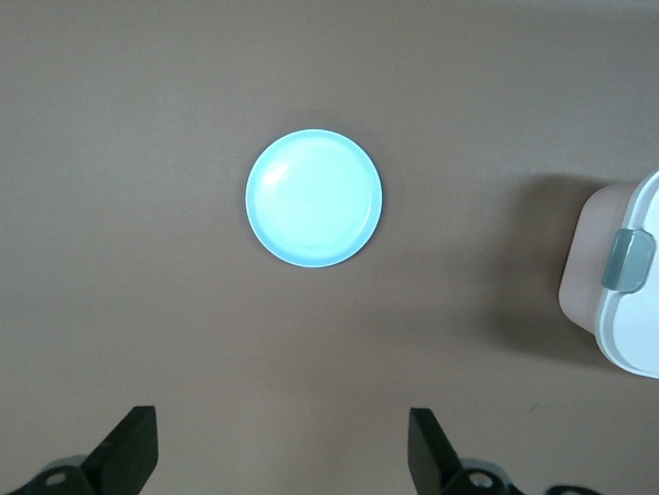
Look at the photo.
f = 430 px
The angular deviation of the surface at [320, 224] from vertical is 89°.
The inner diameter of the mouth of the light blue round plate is 6.7in.
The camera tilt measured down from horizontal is 84°.
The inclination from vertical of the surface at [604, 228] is 9°.
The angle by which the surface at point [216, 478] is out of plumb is 90°.
